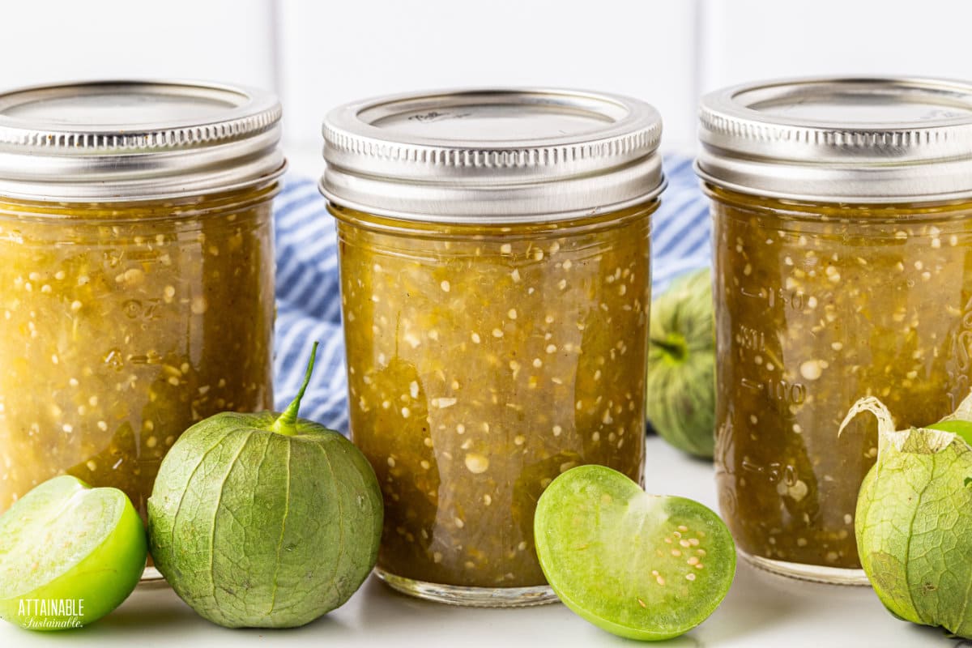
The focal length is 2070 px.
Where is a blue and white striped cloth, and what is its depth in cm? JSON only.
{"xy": [325, 304], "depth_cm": 59.6}
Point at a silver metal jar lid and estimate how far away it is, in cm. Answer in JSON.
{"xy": [492, 154], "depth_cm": 41.2}
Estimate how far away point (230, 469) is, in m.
0.411
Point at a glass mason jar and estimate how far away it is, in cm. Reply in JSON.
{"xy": [489, 316], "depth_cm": 41.8}
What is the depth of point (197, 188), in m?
0.433
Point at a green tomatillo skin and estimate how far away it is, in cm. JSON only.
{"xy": [264, 519], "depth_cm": 40.9}
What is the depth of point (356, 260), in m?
0.432
